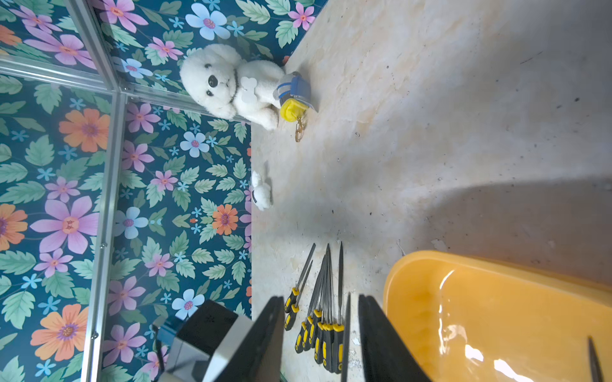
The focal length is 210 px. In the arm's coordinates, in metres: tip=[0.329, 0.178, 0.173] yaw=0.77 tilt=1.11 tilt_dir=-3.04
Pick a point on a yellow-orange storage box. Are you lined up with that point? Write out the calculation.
Yellow-orange storage box: at (496, 314)
Spot straight below the gripper: (483, 264)
Gap right in the image: about 0.007 m
Gap up in the image: about -0.035 m
Image right, in the arm's axes = (cos(yaw), sin(yaw)) = (cos(0.77), sin(0.77)) = (0.718, 0.696)
Image up, in the arm's axes = (-sin(yaw), cos(yaw)) = (-0.696, 0.718)
Move = gap right * image right + gap up * image up = 0.007 * (0.718, 0.696) + (-0.035) * (-0.696, 0.718) = (0.029, -0.020) m
Target = tip + move = (0.329, 0.178) + (0.029, -0.020) = (0.358, 0.158) m
Length of the move = sqrt(0.029^2 + (-0.020)^2) = 0.035 m
Lined up (within 0.02 m)? 0.035 >= 0.02, so no
